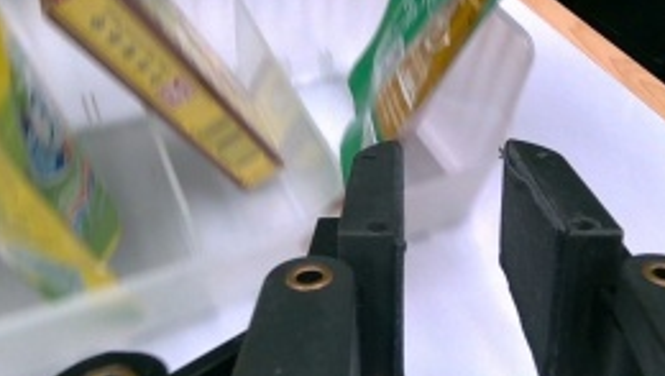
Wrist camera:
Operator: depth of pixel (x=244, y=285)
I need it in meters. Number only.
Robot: 0.222
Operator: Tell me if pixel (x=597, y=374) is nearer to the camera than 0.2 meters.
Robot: Yep.
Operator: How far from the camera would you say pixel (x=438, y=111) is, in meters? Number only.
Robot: 0.292
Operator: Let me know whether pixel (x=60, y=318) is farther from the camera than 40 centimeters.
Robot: Nope.
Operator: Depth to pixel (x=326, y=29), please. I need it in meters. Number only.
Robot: 0.312
